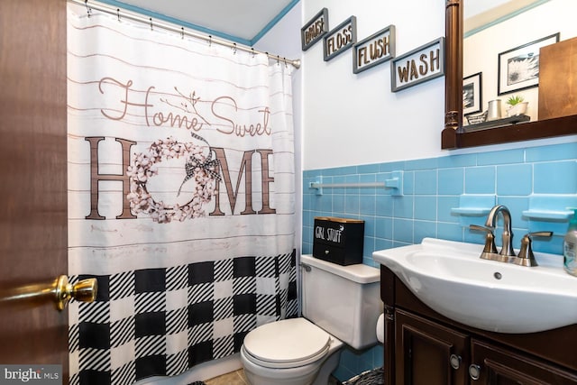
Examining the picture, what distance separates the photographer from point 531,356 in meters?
0.68

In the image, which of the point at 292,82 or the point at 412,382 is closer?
the point at 412,382

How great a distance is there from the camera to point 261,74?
72.1 inches

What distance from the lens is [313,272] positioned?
61.7 inches

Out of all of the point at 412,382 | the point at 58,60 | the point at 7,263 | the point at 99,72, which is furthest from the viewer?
the point at 99,72

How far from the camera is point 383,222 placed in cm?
140

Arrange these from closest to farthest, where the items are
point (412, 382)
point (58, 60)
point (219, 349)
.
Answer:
point (58, 60) < point (412, 382) < point (219, 349)

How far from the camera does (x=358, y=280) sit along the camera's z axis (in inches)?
50.3

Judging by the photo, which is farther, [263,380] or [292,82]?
[292,82]

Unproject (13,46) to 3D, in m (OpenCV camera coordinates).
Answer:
(-0.38, -0.20, 0.40)

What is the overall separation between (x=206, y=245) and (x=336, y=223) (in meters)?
0.76

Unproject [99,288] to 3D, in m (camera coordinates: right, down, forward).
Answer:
(-0.91, 0.46, 1.41)

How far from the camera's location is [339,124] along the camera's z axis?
165 cm

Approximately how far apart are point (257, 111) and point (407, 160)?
3.17ft

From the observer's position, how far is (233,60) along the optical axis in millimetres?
1782

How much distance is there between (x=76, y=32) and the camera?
1.38 m

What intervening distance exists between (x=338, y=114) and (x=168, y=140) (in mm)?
948

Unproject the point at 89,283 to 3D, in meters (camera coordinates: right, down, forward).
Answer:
(-0.41, 0.19, 0.61)

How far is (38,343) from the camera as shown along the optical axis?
48 cm

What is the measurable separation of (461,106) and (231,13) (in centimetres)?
178

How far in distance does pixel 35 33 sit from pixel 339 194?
139 cm

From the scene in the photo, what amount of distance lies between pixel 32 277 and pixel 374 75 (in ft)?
4.82

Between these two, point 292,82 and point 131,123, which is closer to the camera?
point 131,123
